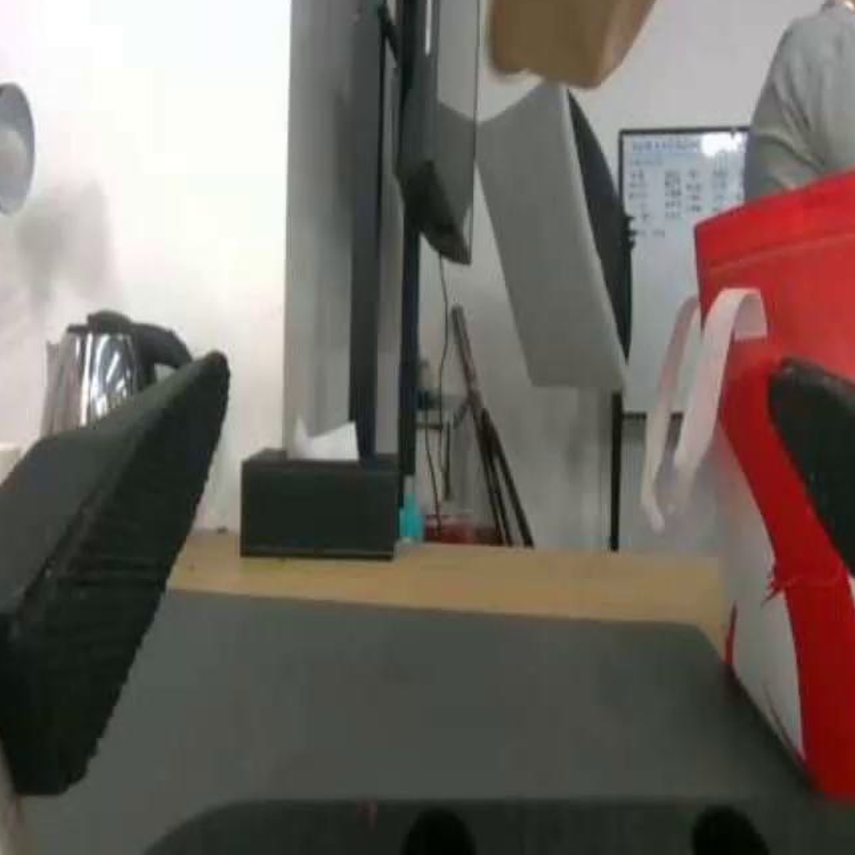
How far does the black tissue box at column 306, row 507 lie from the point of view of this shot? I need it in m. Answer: Roughly 0.847 metres.
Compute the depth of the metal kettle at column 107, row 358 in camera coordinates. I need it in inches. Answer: Roughly 33.7 inches.
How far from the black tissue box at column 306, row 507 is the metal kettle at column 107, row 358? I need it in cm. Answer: Roughly 30.4 centimetres.
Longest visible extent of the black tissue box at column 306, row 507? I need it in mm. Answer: Roughly 200 millimetres.
